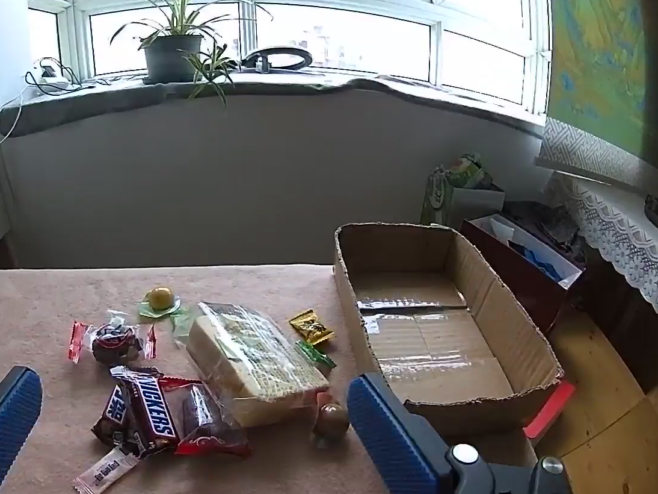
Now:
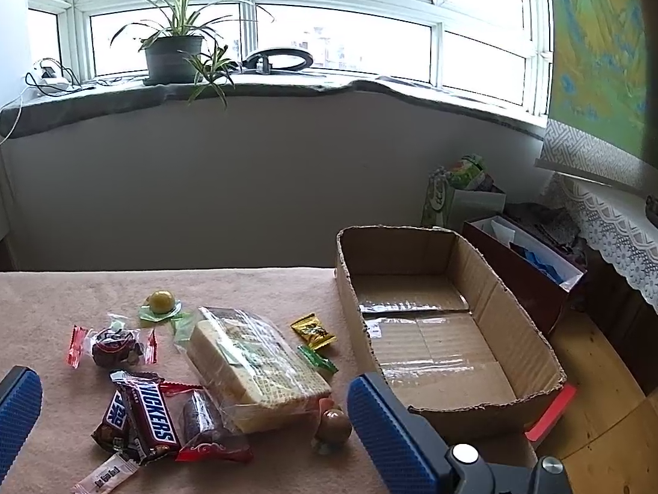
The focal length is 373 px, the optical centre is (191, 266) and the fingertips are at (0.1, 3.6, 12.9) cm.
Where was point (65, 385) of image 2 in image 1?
[66, 380]
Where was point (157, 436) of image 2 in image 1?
[157, 430]
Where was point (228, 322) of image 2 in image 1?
[227, 317]
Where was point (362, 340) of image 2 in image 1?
[360, 336]
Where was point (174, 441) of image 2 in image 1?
[173, 435]
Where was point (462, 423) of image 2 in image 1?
[460, 417]
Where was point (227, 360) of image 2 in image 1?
[225, 355]
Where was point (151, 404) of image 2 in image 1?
[151, 398]
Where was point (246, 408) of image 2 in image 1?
[244, 402]
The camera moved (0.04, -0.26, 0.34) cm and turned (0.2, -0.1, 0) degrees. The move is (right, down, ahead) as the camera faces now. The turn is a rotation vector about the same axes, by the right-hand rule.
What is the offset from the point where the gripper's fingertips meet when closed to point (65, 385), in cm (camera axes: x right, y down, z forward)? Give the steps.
Match in image 1: (66, 380)
Lens distortion: too large to triangulate
Depth by eye: about 30.6 cm
Right of the camera: about -11.2 cm
Down from the camera: about 10.6 cm
From the fingertips = (right, down, depth) - fingertips = (-11.2, 10.6, 30.6) - (0.1, 3.6, 12.9) = (-11.3, 7.0, 17.7) cm
Between the fingers? no
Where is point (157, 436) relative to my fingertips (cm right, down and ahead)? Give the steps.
Match in image 1: (157, 430)
Lens distortion: too large to triangulate
Depth by eye: about 23.5 cm
Right of the camera: about -2.3 cm
Down from the camera: about 11.6 cm
From the fingertips = (right, down, depth) - fingertips = (-2.3, 11.6, 23.5) - (0.1, 3.6, 12.9) = (-2.4, 8.0, 10.6) cm
Between the fingers? no
